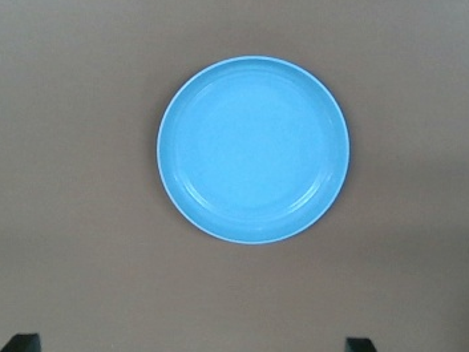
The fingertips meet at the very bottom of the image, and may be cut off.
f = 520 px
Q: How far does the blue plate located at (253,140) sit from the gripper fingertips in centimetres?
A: Close to 39.3 cm.
